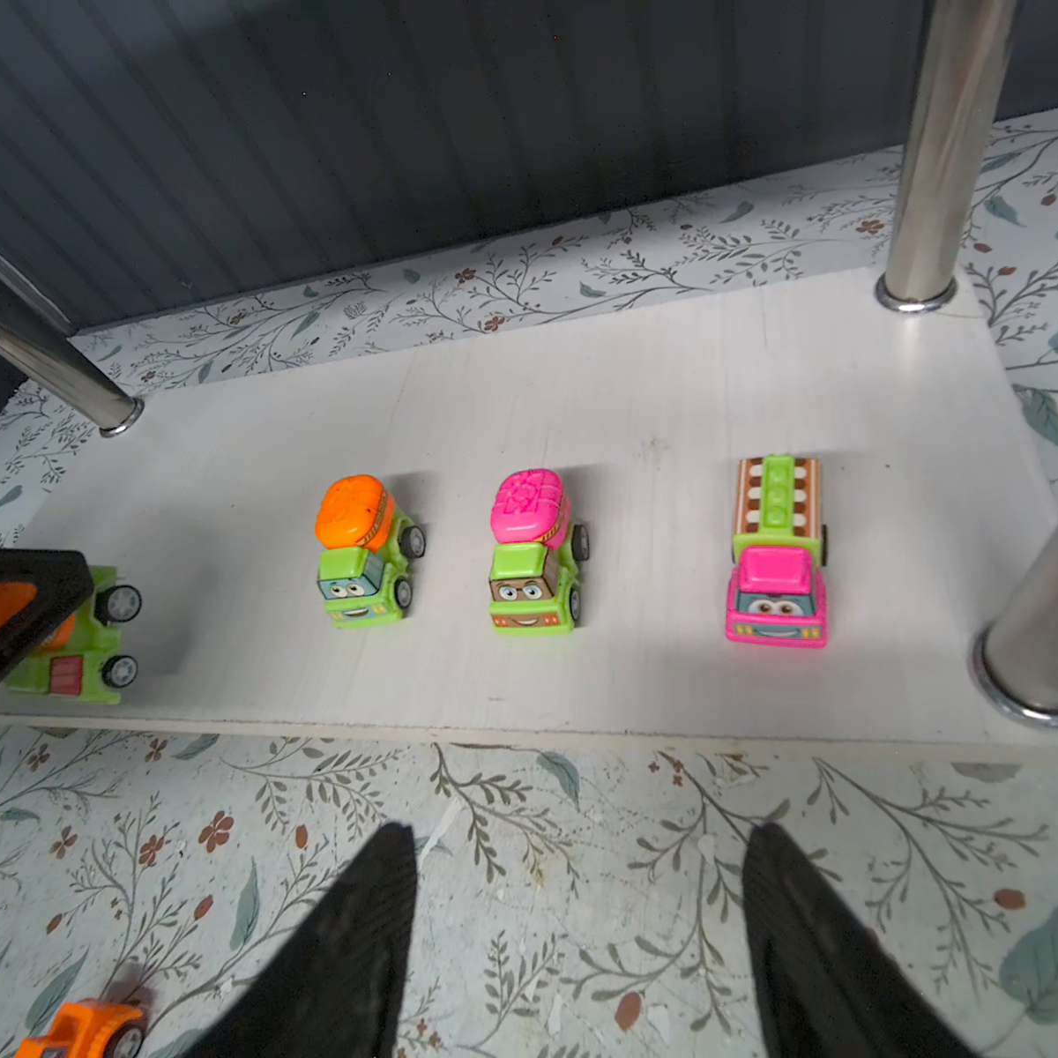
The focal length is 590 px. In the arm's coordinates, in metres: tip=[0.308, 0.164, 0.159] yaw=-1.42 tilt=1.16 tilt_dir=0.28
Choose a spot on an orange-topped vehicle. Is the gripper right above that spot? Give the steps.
Orange-topped vehicle: at (373, 541)
Where the gripper would land: (692, 943)
Gap right in the image ≈ -0.094 m
Gap up in the image ≈ 0.114 m
Image right, in the arm's axes = (cos(yaw), sin(yaw)) = (cos(-1.42), sin(-1.42)) = (0.150, -0.989)
Image up, in the arm's axes = (-sin(yaw), cos(yaw)) = (0.989, 0.150)
Move = gap right × image right + gap up × image up = -0.094 × (0.150, -0.989) + 0.114 × (0.989, 0.150) = (0.099, 0.110) m
Goal = tip + move = (0.308, 0.164) + (0.099, 0.110) = (0.407, 0.274) m
Length of the move = √(0.099² + 0.110²) = 0.148 m
Lined up (within 0.02 m)? 0.148 ≥ 0.02, so no
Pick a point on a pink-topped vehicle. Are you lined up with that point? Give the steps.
Pink-topped vehicle: at (778, 597)
Where the gripper would land: (692, 943)
Gap right in the image ≈ 0.045 m
Gap up in the image ≈ 0.069 m
Image right, in the arm's axes = (cos(yaw), sin(yaw)) = (cos(-1.42), sin(-1.42)) = (0.150, -0.989)
Image up, in the arm's axes = (-sin(yaw), cos(yaw)) = (0.989, 0.150)
Move = gap right × image right + gap up × image up = 0.045 × (0.150, -0.989) + 0.069 × (0.989, 0.150) = (0.075, -0.034) m
Goal = tip + move = (0.308, 0.164) + (0.075, -0.034) = (0.383, 0.130) m
Length of the move = √(0.075² + (-0.034)²) = 0.082 m
Lined up (within 0.02 m)? 0.082 ≥ 0.02, so no
